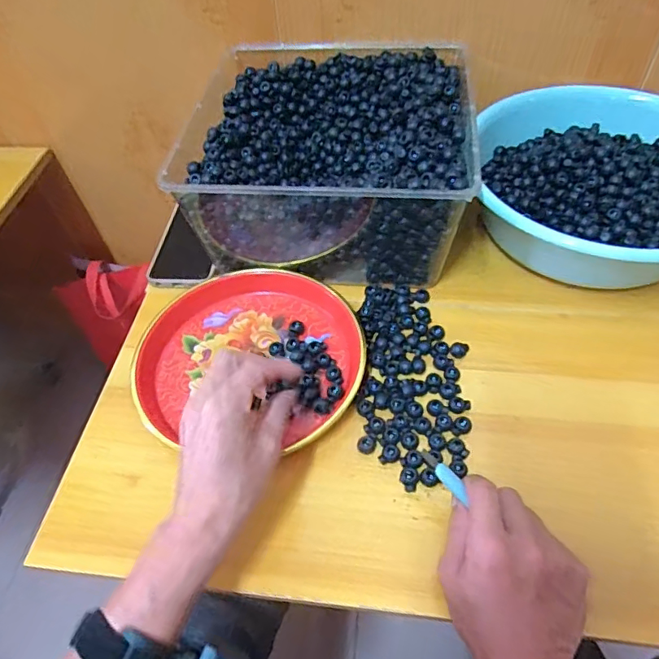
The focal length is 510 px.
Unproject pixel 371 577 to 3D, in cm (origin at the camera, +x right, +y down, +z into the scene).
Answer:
(3.2, 19.2, 39.2)

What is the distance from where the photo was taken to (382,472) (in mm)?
435

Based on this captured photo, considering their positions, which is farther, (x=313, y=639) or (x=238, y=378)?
(x=313, y=639)

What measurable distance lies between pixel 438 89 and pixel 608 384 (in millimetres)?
342

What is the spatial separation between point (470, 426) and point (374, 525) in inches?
4.78

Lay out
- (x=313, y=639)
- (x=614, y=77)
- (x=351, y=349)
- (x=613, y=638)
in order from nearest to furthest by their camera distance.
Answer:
(x=613, y=638)
(x=351, y=349)
(x=614, y=77)
(x=313, y=639)

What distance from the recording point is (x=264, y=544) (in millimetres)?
404

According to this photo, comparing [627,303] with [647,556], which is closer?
[647,556]

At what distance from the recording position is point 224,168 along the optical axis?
0.524 meters

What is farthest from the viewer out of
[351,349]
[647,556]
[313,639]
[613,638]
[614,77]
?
[313,639]

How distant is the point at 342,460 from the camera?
442 millimetres

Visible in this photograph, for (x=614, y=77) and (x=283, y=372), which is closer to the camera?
(x=283, y=372)

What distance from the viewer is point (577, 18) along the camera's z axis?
0.539 m

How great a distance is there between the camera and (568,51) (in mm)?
565

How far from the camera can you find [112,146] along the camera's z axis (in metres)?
0.846

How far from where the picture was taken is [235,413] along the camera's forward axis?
344 millimetres

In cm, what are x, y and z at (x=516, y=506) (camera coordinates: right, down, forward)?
(13.2, 12.5, 35.9)

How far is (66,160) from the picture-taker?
786 mm

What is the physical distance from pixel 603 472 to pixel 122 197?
2.775 ft

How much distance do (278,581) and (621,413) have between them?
0.324m

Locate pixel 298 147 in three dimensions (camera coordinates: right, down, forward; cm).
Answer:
(-3.6, -20.9, 58.2)

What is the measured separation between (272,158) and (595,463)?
1.444 feet

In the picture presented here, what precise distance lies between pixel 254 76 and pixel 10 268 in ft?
1.790
